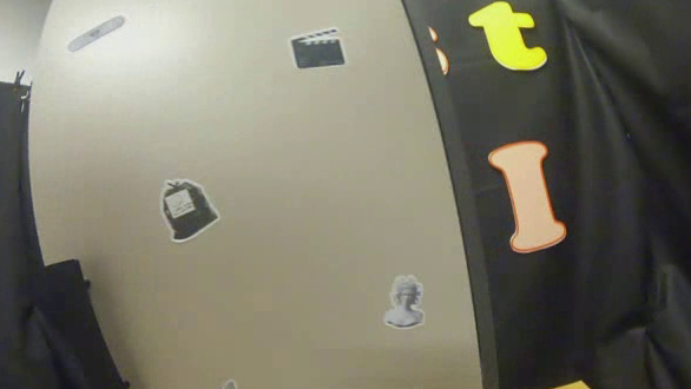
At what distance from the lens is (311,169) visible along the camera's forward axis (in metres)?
0.286

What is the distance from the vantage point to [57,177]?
234 millimetres

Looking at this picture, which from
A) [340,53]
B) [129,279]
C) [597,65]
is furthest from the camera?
[597,65]

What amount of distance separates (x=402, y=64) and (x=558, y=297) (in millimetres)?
876

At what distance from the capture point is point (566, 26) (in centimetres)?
92.6

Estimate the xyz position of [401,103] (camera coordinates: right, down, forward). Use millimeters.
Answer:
(46, -90, 312)

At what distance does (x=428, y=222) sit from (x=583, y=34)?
1028 millimetres

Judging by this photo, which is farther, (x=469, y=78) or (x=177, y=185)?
(x=469, y=78)

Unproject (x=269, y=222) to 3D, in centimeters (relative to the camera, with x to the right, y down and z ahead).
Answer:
(-5.6, 2.2, 27.3)

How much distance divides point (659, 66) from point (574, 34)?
393mm

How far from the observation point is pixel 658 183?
2.330 ft

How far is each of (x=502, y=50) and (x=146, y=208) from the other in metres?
1.022

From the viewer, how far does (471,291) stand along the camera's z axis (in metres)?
0.309

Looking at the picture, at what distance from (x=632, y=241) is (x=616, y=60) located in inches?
21.83

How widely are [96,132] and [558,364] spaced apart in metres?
1.174

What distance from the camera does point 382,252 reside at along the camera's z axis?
29.2 cm

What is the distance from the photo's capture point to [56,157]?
23.5 centimetres

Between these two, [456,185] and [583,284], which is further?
[583,284]

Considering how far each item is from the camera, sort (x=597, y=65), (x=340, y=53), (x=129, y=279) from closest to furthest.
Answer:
(x=129, y=279), (x=340, y=53), (x=597, y=65)

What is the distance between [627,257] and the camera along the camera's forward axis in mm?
795

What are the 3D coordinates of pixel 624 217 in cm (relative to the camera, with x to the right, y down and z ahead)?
(74.2, 3.6, 81.0)

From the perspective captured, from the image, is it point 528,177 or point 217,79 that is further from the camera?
point 528,177

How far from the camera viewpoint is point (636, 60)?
667 millimetres
